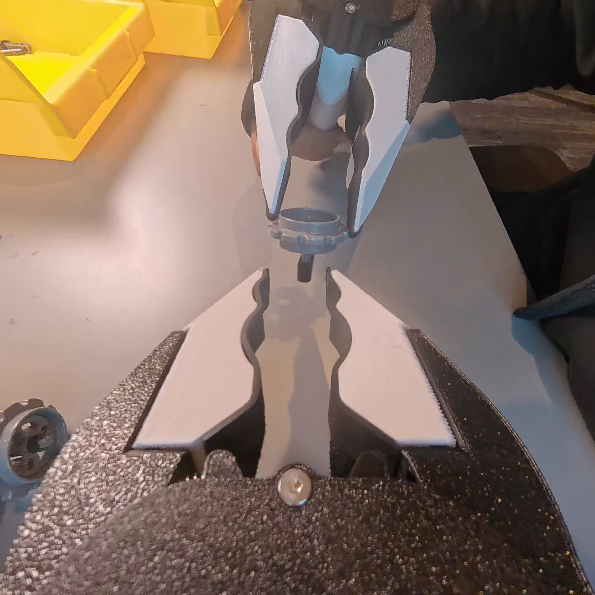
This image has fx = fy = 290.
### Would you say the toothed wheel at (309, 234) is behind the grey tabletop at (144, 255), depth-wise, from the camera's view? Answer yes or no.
no

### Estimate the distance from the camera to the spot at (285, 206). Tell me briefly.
0.245 metres.

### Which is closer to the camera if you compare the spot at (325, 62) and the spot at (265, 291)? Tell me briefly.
Closer: the spot at (265, 291)

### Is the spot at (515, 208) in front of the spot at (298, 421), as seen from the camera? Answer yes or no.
no

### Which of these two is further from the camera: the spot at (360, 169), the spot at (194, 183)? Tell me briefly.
The spot at (194, 183) is the farther one.

